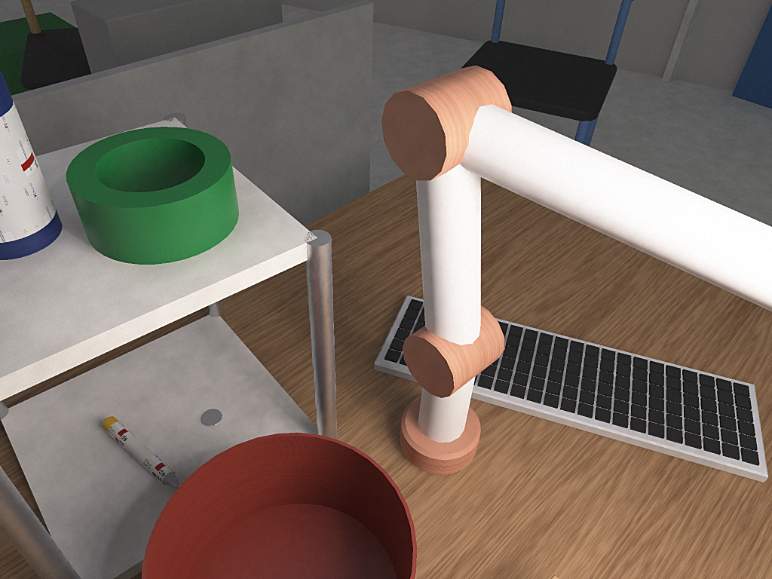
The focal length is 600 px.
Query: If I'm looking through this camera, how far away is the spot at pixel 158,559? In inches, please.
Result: Roughly 18.1 inches.
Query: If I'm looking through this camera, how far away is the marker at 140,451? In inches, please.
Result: Roughly 23.5 inches.
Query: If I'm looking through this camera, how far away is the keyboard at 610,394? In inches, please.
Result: Roughly 27.1 inches.
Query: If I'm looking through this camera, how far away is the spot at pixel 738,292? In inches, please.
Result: Roughly 15.5 inches.
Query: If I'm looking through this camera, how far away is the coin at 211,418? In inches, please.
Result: Roughly 25.3 inches.
